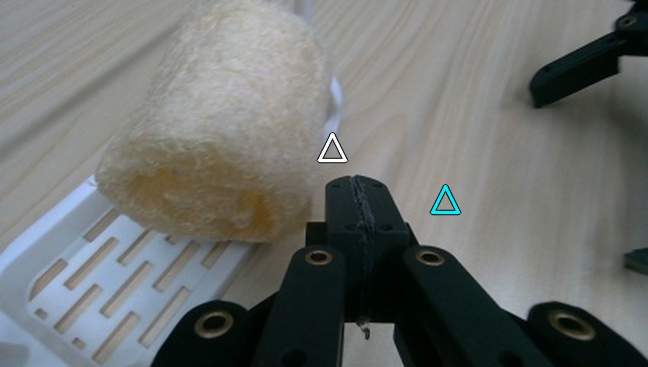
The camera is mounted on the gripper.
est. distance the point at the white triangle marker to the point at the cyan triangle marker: 60mm.
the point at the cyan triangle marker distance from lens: 155mm.
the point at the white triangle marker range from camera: 167mm.
